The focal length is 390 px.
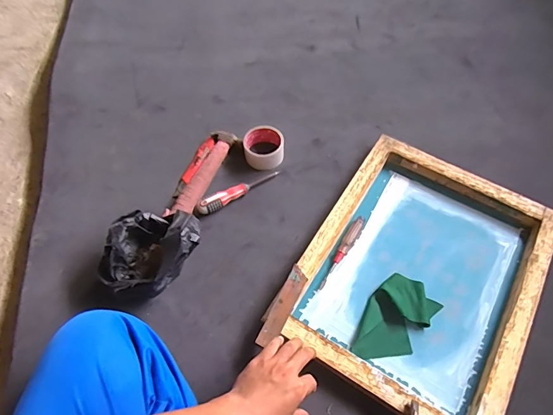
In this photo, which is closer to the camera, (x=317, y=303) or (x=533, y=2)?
(x=317, y=303)

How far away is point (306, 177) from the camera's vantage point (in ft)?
2.70

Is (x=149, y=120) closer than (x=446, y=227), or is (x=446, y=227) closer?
(x=446, y=227)

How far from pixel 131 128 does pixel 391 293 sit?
2.159 ft

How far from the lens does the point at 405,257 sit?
73.0 cm

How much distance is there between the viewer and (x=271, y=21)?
1.09 metres

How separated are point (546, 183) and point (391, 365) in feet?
1.82

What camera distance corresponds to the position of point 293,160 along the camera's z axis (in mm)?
842

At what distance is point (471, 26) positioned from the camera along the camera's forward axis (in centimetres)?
102.5

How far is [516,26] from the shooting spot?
3.311 ft

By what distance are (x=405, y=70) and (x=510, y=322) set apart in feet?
2.05

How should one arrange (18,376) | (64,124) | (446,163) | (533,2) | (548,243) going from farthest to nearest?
1. (533,2)
2. (64,124)
3. (446,163)
4. (548,243)
5. (18,376)

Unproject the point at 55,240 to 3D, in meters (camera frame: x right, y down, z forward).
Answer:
(-0.415, 0.061, 0.737)

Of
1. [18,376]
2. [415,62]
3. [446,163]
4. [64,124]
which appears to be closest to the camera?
[18,376]

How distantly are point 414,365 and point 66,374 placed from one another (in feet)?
1.66

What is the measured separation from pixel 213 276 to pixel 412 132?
1.813 ft

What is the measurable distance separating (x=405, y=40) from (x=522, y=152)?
39.9 centimetres

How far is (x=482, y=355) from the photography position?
63.9cm

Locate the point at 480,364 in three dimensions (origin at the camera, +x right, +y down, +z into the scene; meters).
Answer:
(0.328, 0.253, 0.631)

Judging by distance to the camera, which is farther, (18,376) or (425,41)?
(425,41)

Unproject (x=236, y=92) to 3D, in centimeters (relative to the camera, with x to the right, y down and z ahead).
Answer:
(-9.6, -27.9, 95.0)

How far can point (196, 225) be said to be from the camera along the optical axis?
69.2 centimetres

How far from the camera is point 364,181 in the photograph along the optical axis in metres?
0.78
